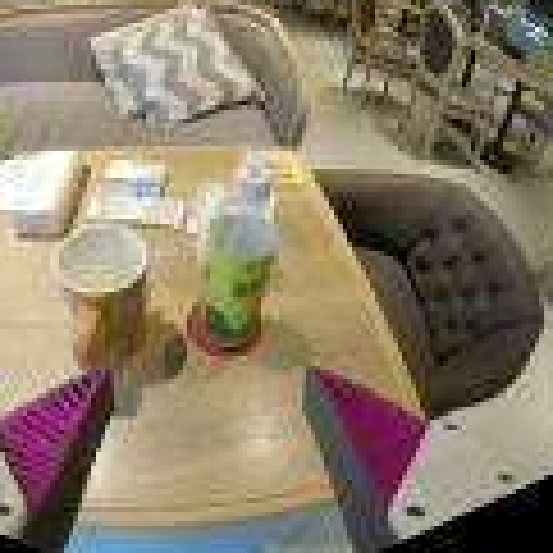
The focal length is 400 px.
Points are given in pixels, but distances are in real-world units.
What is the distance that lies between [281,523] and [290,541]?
0.89 inches

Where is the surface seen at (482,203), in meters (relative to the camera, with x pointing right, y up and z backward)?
(0.497, 0.154, -0.849)

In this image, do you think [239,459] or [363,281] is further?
[363,281]

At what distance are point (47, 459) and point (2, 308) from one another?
42.9 cm

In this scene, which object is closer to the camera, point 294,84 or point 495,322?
point 495,322

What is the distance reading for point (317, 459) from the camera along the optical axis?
382 millimetres

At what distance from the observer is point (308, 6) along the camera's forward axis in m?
4.99

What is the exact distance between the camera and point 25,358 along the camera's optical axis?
0.38 m

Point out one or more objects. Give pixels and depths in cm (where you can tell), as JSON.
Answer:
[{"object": "brown paper cup", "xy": [107, 290]}, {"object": "grey sofa", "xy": [52, 57], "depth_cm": 118.9}, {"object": "clear plastic bottle", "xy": [239, 258]}, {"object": "small red coaster", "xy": [230, 349], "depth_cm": 45.4}]

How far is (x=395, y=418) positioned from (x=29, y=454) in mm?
105

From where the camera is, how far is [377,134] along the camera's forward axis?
255.8 centimetres

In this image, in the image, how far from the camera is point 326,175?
92.1 centimetres

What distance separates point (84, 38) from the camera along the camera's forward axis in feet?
3.90

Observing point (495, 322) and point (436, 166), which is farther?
point (436, 166)

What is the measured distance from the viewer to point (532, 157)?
300.5cm

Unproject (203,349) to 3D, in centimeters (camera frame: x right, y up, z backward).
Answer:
(-8.1, -8.4, -44.5)

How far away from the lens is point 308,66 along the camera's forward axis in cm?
333.6

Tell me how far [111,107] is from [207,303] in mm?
1085
